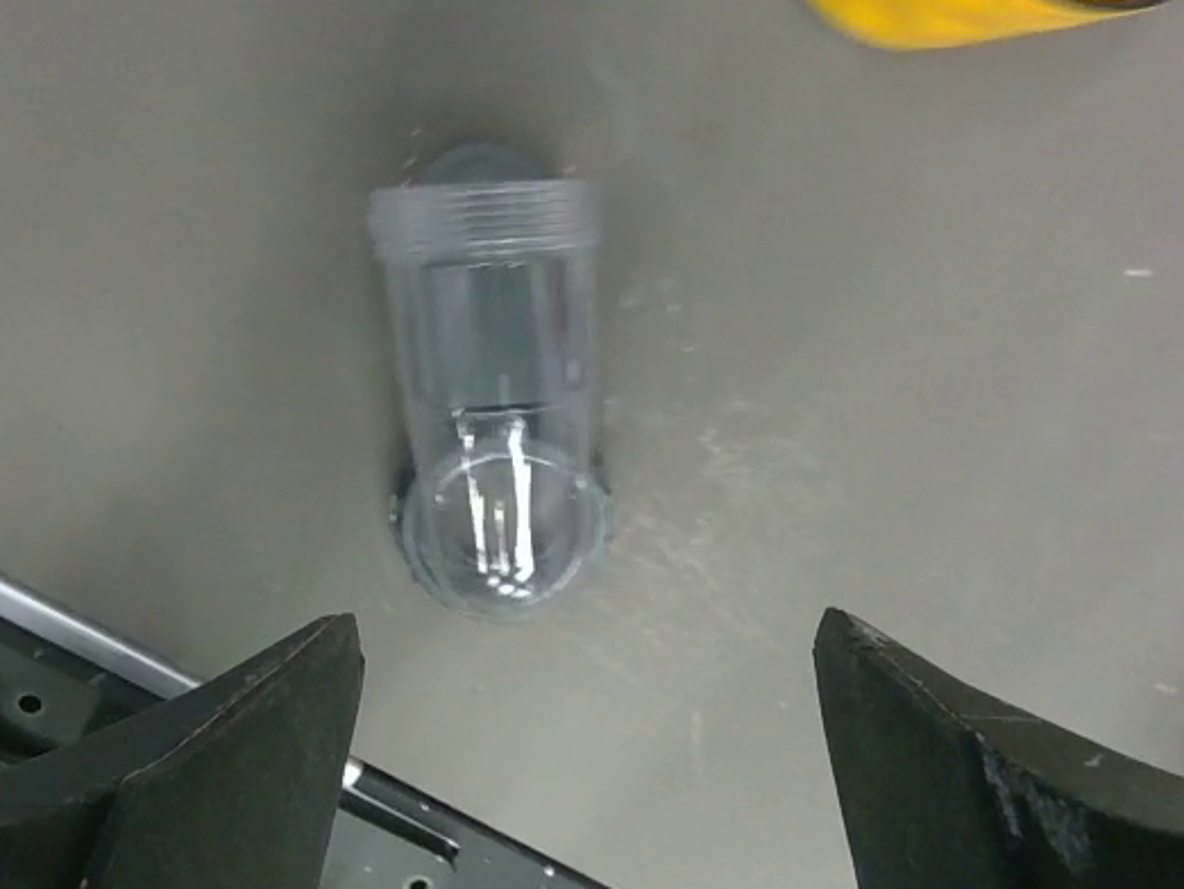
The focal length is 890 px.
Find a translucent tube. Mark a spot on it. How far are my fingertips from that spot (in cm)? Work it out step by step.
Where the fingertips would meet: at (584, 635), depth ≈ 14.9 cm
Translucent tube: at (488, 246), depth ≈ 20.0 cm
Ahead = object depth - fingertip depth = 20.0 - 14.9 = 5.1 cm
Right of the fingertips ≈ -2.1 cm
Down from the fingertips ≈ -8.1 cm
Distance = √(ahead² + right² + down²) = √(5.1² + (-2.1)² + (-8.1)²) = 9.8 cm
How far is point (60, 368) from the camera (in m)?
0.245
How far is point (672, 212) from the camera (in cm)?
25.5
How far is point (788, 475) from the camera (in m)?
0.290
